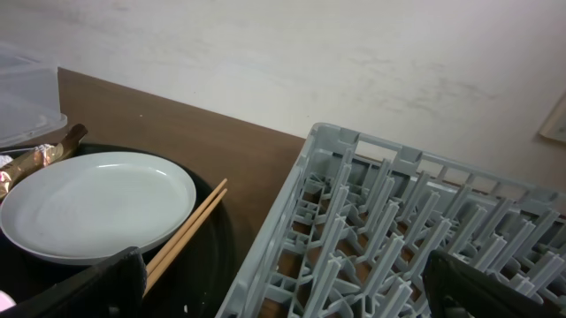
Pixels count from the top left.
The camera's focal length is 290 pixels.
(1) how much further does the gripper need to advance to be level with the plate at pixel x=93, y=199
A rough figure will do. Reply in plain English.
Solution: 213 millimeters in the pointing direction.
(2) Where's the plate at pixel x=93, y=199 relative to the claw, left or right? Reply in plain English.
Solution: Left, as far as I can tell.
